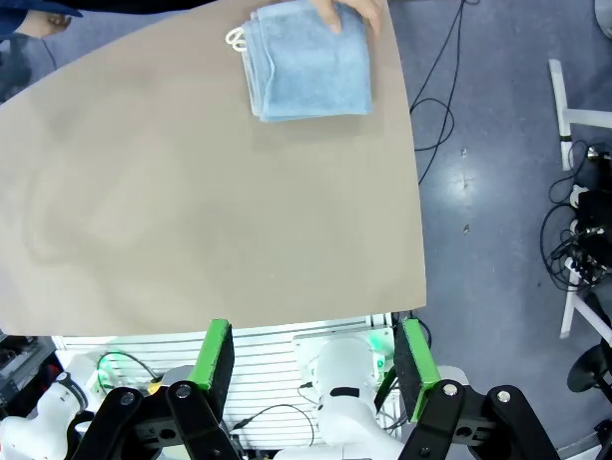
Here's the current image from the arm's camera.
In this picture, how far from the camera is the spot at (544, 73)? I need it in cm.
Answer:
124.0 centimetres
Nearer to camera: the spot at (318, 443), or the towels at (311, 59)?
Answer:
The towels at (311, 59)
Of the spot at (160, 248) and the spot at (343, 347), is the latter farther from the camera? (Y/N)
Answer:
Y
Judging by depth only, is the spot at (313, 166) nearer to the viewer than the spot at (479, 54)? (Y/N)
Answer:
Y
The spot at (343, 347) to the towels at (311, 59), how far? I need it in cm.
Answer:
60.8 centimetres
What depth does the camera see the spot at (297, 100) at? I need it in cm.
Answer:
50.9 centimetres
